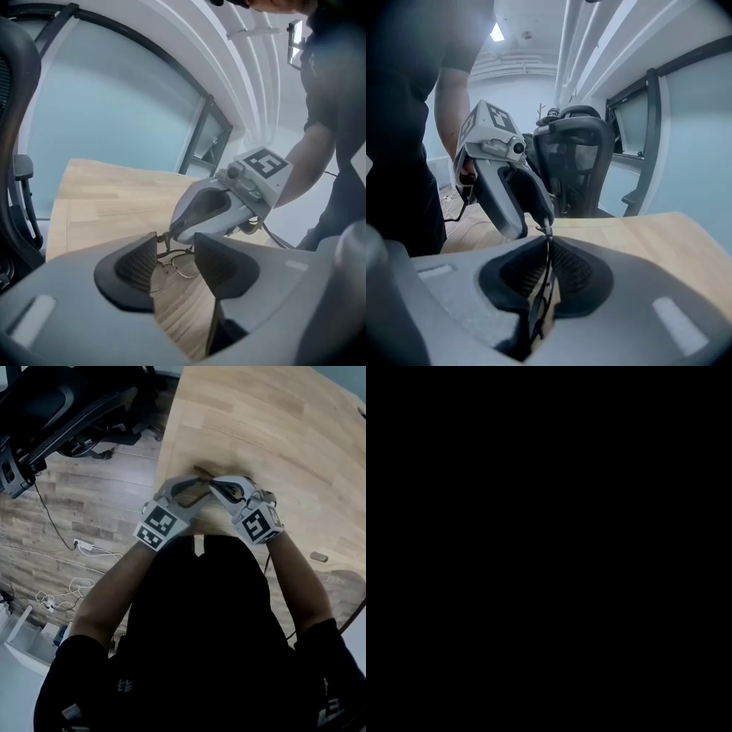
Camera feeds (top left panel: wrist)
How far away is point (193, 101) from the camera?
48.69 inches

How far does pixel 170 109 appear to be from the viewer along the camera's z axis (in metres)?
1.07

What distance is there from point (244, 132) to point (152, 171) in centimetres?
221.0

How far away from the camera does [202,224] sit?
120mm

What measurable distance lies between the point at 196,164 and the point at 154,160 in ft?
2.82

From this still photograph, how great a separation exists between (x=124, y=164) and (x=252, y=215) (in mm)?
1119

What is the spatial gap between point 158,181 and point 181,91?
46.77 inches

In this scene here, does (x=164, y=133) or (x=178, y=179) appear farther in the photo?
(x=164, y=133)

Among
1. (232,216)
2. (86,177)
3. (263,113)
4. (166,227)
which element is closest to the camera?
(232,216)

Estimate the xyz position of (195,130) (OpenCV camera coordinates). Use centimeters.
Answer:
(18.5, -75.1, 144.8)

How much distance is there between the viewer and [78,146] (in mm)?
612

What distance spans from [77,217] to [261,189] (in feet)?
1.05

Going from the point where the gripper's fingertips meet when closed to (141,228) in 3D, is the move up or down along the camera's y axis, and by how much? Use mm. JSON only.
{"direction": "down", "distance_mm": 48}

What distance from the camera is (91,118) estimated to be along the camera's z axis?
592 mm

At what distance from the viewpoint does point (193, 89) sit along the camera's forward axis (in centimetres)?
114.7

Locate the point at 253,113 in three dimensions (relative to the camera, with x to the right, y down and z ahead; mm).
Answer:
(1283, -1241, 1561)

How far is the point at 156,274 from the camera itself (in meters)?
0.13

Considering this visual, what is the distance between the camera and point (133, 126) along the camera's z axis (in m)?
0.88

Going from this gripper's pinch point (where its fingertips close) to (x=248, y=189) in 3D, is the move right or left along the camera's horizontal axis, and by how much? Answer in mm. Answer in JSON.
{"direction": "right", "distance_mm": 92}

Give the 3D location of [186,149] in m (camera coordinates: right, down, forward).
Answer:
(0.050, -0.498, 1.534)

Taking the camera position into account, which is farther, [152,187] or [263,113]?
[263,113]

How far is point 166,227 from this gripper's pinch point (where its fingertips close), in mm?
156

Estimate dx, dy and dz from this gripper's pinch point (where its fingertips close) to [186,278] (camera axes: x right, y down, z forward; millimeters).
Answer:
(9, 105, 33)

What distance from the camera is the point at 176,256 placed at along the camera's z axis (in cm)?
18.1

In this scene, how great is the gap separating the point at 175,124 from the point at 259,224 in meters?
1.35

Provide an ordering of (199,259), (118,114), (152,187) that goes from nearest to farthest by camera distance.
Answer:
(199,259)
(152,187)
(118,114)
